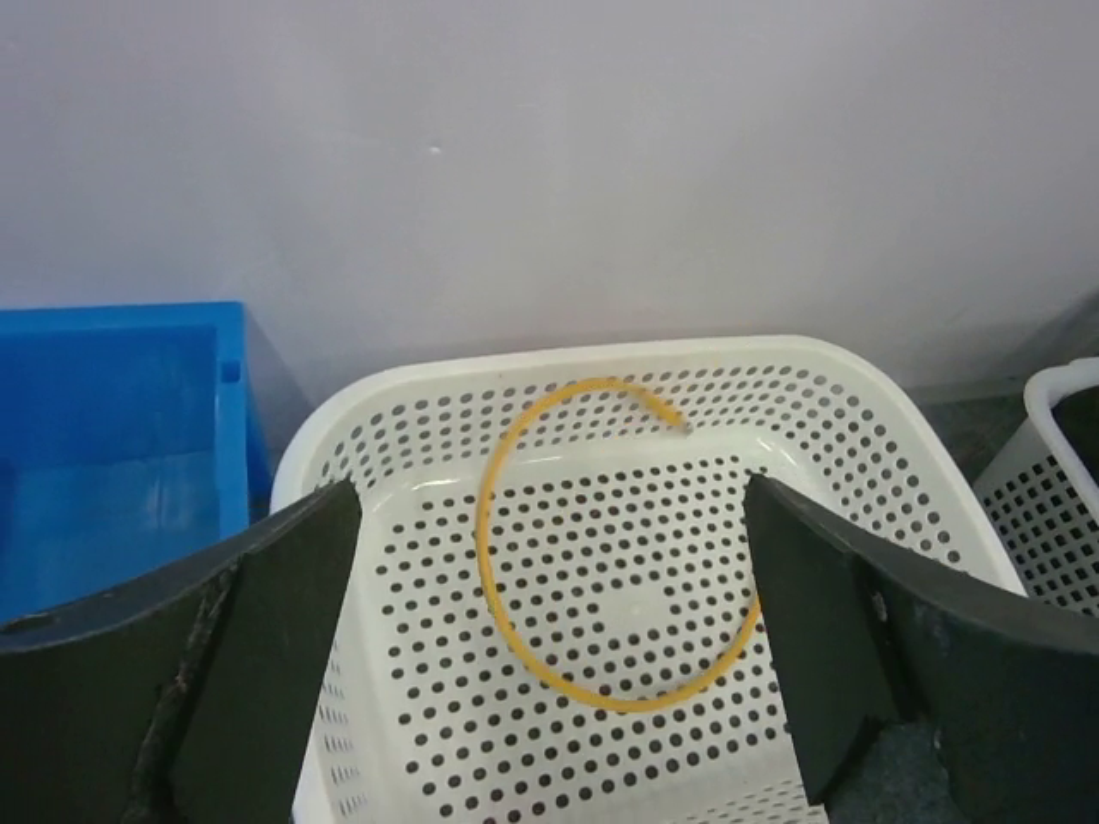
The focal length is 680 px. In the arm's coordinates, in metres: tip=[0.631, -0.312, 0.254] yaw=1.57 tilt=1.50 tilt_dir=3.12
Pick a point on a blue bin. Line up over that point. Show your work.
Blue bin: at (134, 462)
Where the gripper would land: (447, 708)
Offset right in the image ≈ -0.174 m
Offset up in the image ≈ 0.110 m
Image right, in the arm's axes = (cos(yaw), sin(yaw)) = (cos(1.57), sin(1.57)) = (0.001, 1.000)
Image up, in the arm's axes = (-sin(yaw), cos(yaw)) = (-1.000, 0.001)
Move = offset right × image right + offset up × image up = -0.174 × (0.001, 1.000) + 0.110 × (-1.000, 0.001) = (-0.110, -0.174) m
New position = tip + move = (0.631, -0.312) + (-0.110, -0.174) = (0.521, -0.486) m
Distance to move = √((-0.110)² + (-0.174)²) = 0.206 m
Lined up to begin with (within 0.02 m)? 0.206 ≥ 0.02, so no
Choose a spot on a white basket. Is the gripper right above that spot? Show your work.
White basket: at (624, 574)
Where the gripper would land: (447, 708)
Offset right in the image ≈ 0.093 m
Offset up in the image ≈ 0.075 m
Image right, in the arm's axes = (cos(yaw), sin(yaw)) = (cos(1.57), sin(1.57)) = (0.001, 1.000)
Image up, in the arm's axes = (-sin(yaw), cos(yaw)) = (-1.000, 0.001)
Move = offset right × image right + offset up × image up = 0.093 × (0.001, 1.000) + 0.075 × (-1.000, 0.001) = (-0.075, 0.093) m
New position = tip + move = (0.631, -0.312) + (-0.075, 0.093) = (0.556, -0.219) m
Distance to move = √((-0.075)² + 0.093²) = 0.119 m
Lined up (within 0.02 m)? 0.119 ≥ 0.02, so no
